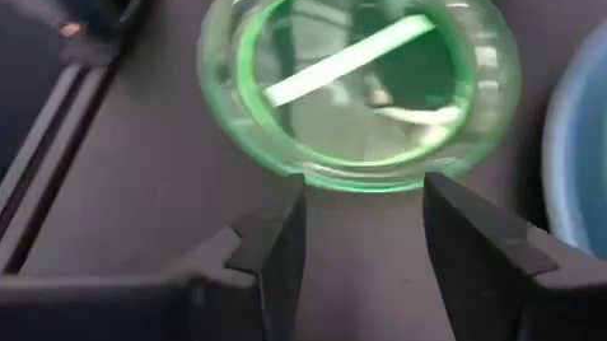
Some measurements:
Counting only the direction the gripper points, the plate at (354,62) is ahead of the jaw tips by 13.0 cm.
